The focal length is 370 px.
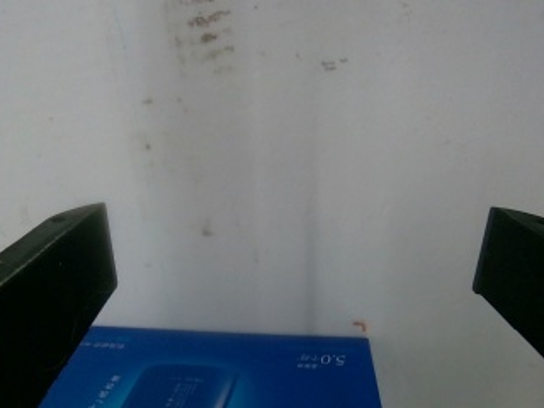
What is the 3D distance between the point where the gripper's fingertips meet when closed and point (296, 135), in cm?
14.8

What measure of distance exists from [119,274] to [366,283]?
195 millimetres

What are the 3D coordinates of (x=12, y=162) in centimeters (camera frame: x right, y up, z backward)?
(-20.6, 3.3, -28.2)

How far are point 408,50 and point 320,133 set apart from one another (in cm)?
7.3

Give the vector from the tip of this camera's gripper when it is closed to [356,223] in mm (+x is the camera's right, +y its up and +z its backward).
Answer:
(54, -6, -148)

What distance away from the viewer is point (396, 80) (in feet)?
0.770

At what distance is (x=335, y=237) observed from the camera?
0.267 meters

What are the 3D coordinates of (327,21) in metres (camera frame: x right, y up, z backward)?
(0.034, 0.114, -0.230)

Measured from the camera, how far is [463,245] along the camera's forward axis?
258 millimetres

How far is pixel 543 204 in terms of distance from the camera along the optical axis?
24.5 cm

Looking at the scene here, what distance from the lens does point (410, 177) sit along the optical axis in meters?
0.250

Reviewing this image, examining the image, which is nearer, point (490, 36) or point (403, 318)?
point (490, 36)

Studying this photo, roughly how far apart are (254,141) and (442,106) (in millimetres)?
123

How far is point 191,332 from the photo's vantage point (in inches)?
11.75

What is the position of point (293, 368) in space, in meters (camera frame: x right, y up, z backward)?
(0.014, -0.112, -0.253)

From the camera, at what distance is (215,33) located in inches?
9.43

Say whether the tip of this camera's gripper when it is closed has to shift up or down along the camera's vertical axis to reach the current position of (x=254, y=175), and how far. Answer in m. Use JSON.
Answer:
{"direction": "up", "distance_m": 0.027}

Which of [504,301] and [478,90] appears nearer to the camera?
[504,301]

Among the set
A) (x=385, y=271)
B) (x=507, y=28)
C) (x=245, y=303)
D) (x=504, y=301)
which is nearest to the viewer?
(x=504, y=301)

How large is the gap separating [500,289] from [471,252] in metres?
0.189

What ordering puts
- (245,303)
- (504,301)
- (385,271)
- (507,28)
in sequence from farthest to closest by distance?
(245,303) → (385,271) → (507,28) → (504,301)

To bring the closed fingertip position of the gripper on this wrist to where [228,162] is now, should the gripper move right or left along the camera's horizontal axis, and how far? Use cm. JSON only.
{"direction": "left", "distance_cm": 3.6}

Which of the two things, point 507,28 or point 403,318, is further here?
point 403,318

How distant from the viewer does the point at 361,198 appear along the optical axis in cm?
25.7

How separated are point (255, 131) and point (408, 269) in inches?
5.74

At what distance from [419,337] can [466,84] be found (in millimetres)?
181

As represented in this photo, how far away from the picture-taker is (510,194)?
24.5 centimetres
